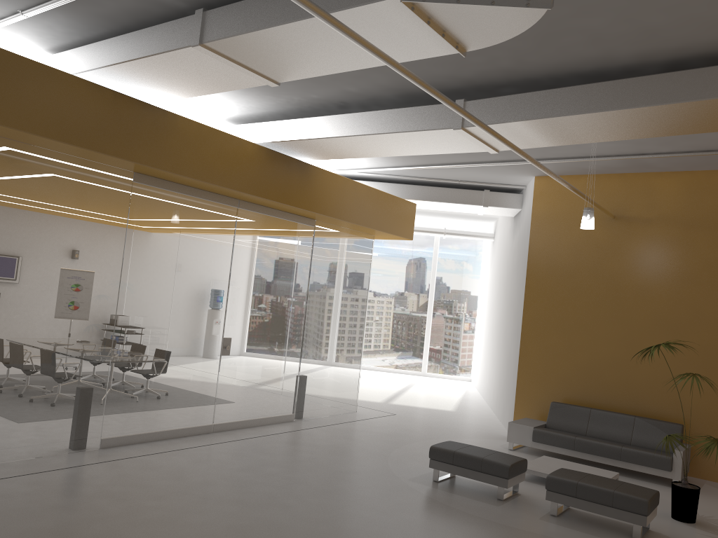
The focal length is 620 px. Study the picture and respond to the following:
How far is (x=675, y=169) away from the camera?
9.42m

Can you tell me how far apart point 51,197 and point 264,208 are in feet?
10.5

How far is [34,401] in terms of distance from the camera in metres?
6.60

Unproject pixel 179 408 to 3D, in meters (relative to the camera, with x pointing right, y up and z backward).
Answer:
(-2.36, -1.84, -8.16)

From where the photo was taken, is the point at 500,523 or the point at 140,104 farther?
the point at 140,104

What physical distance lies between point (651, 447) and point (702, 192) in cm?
384

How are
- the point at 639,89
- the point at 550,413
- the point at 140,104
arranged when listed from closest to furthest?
the point at 639,89 → the point at 140,104 → the point at 550,413

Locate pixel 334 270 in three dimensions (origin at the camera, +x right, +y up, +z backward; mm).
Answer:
(-415, -30, -10680)

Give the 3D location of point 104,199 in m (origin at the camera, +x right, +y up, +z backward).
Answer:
(-2.92, 0.79, -7.13)

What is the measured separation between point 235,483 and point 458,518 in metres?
2.31

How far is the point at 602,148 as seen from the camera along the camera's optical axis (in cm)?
871

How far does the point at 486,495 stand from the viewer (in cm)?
698

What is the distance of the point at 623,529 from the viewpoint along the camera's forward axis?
20.7ft

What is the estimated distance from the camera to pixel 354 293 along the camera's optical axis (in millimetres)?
11186

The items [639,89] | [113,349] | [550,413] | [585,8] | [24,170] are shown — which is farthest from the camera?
[550,413]

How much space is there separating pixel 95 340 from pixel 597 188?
7.86 m

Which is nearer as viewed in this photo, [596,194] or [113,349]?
[113,349]

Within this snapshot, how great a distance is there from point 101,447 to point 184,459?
1004 millimetres

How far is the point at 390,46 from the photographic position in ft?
16.6

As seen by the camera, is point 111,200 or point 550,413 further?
point 550,413

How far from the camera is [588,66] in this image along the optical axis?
6.00 meters

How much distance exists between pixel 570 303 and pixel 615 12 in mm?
6074

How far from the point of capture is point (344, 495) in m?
6.45
